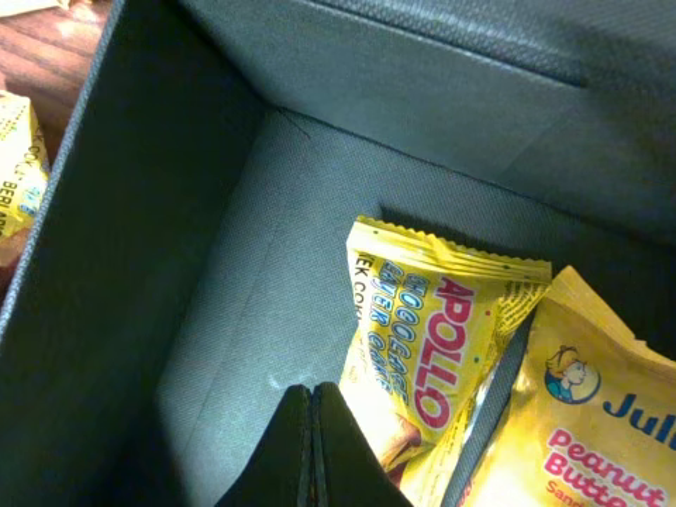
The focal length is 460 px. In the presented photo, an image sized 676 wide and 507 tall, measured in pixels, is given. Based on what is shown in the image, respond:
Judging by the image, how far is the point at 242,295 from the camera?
0.502ft

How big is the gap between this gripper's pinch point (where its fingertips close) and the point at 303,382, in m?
0.055

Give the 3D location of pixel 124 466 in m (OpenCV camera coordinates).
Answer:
(-0.075, 0.075, 0.154)

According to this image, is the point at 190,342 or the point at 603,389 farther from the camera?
the point at 190,342

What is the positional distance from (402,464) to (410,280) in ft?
0.150

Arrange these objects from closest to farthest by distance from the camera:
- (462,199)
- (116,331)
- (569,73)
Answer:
1. (569,73)
2. (116,331)
3. (462,199)

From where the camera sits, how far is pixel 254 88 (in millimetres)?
132

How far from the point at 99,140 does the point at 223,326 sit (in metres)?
0.085

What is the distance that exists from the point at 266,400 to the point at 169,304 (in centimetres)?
4.5

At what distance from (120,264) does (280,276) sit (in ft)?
0.187

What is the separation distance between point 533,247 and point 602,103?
0.238 feet

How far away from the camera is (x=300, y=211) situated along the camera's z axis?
0.151m

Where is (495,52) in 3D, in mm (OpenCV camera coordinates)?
(23, -30, 69)

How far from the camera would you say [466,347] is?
0.111 meters

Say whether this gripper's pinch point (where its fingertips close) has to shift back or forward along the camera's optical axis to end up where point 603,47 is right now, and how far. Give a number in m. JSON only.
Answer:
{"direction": "back", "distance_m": 0.032}

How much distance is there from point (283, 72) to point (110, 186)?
50 millimetres

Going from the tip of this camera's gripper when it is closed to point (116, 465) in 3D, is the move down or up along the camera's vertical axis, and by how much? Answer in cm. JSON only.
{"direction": "down", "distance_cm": 3.8}

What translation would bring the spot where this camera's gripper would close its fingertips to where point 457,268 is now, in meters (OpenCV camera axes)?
(0.038, -0.031, 0.026)

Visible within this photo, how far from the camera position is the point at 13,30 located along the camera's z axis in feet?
0.570

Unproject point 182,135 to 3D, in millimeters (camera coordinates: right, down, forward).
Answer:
(-38, -29, 109)

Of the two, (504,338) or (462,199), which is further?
(462,199)

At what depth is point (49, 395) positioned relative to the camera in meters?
0.099

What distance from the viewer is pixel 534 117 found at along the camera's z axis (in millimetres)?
84

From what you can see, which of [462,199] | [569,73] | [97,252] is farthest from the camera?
[462,199]

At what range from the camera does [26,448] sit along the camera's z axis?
9.9 centimetres

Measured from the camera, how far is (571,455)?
10.8 centimetres

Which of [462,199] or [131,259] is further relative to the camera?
[462,199]
